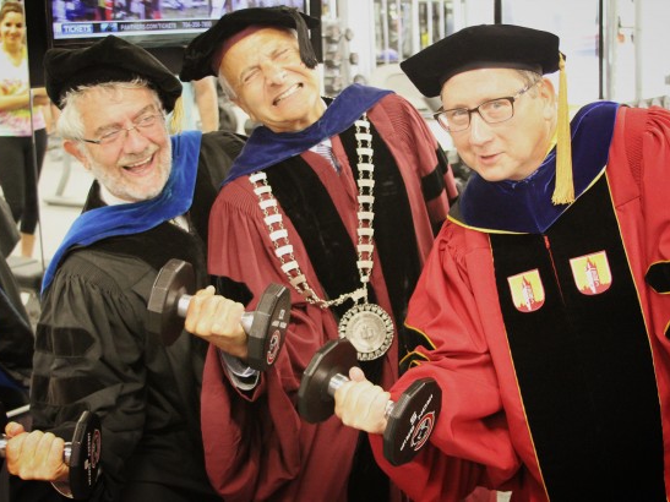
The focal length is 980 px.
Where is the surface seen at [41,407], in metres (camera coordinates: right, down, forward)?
(-0.83, 0.44, 2.79)

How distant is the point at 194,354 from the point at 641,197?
4.38 ft

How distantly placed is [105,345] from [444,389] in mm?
964

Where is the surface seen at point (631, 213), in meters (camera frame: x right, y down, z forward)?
(0.74, -0.09, 2.42)

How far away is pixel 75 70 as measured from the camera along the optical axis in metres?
2.63

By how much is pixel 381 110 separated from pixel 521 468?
3.70 ft

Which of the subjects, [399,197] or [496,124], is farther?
[399,197]

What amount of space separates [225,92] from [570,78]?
10.0ft

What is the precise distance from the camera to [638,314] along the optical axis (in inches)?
96.3

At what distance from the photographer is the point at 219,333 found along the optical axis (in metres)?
2.45

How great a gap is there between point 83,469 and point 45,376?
350 millimetres

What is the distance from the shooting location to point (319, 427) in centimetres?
297

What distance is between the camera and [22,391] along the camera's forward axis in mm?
3068

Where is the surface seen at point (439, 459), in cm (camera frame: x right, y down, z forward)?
(27, 53, 249)

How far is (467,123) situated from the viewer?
2414 mm

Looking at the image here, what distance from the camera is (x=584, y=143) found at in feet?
8.00

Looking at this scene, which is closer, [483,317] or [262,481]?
[483,317]

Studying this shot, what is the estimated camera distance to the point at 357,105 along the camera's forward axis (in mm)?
2925

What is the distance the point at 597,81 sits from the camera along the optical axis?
219 inches

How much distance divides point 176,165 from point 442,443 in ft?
3.69
